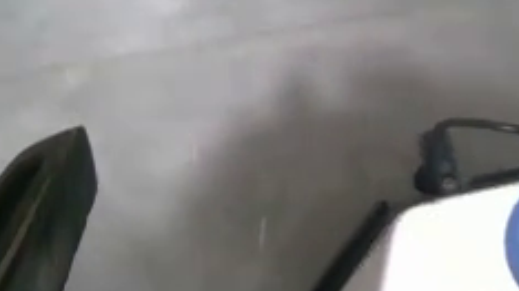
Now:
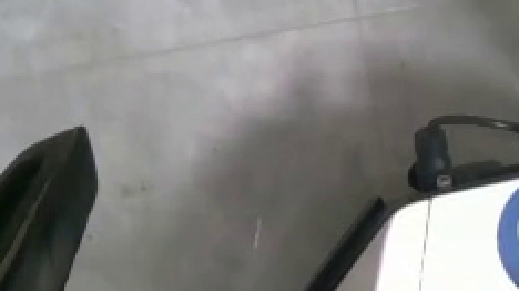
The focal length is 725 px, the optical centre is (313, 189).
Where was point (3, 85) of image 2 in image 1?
[149, 58]
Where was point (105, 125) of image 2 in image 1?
[249, 99]
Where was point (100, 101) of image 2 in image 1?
[244, 75]
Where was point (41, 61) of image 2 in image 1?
[186, 35]
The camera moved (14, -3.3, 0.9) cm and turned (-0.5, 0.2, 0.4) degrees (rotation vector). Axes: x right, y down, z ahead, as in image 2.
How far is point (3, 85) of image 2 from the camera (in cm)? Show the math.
In image 1: (149, 58)
Lens distortion: small
Without the rotation = (149, 58) rotated by (0.5, -0.2, -0.4) degrees = (145, 53)
Parallax in x = 145 - 3 = 142 px
Pixels from centre = 145 - 313 = -168 px
Depth = (focal length * move right - pixels from centre * move ahead) / parallax = (725 * 14 - (-168) * 0.9) / 142 = (10150 - (-151.2)) / 142 = 10301.2 / 142 = 72.5 cm
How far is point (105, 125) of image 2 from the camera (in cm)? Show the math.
In image 1: (249, 99)
Lens distortion: small
Without the rotation = (249, 99) rotated by (0.5, -0.2, -0.4) degrees = (246, 93)
Parallax in x = 246 - 105 = 141 px
Pixels from centre = 246 - 313 = -67 px
Depth = (focal length * move right - pixels from centre * move ahead) / parallax = (725 * 14 - (-67) * 0.9) / 141 = (10150 - (-60.3)) / 141 = 10210.3 / 141 = 72.4 cm
